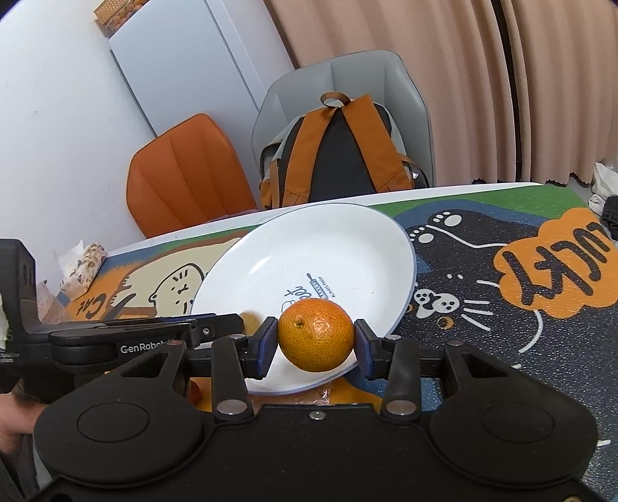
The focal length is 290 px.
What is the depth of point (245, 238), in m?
0.313
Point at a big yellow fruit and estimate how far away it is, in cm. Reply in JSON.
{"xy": [316, 330], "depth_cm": 12.0}
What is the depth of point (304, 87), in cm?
67.4
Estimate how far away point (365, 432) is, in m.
0.050
